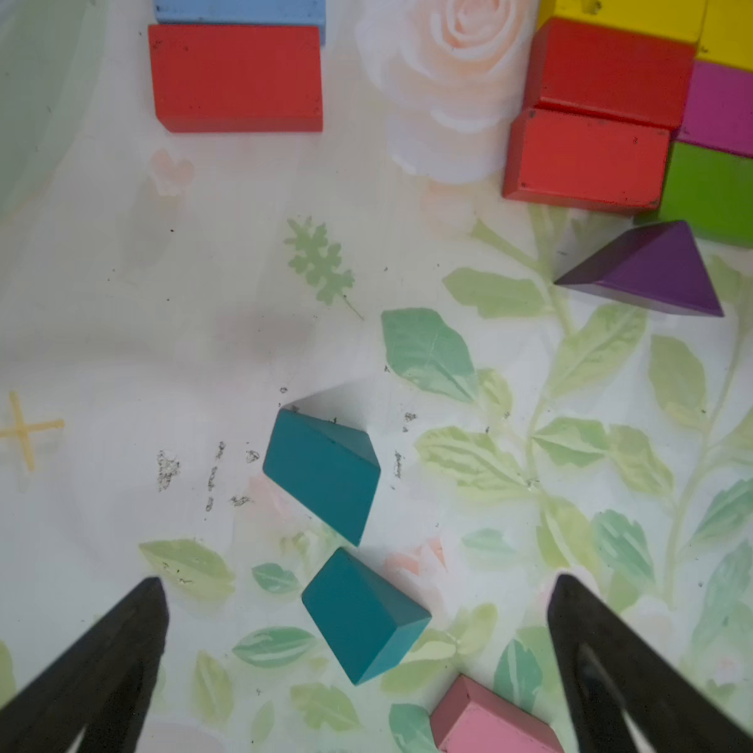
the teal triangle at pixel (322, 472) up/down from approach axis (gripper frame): Down by 0.02 metres
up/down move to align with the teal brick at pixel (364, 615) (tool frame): Down by 0.08 metres
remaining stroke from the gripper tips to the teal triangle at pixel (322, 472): 0.07 metres
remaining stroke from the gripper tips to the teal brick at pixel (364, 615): 0.05 metres
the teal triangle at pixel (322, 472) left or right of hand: Left
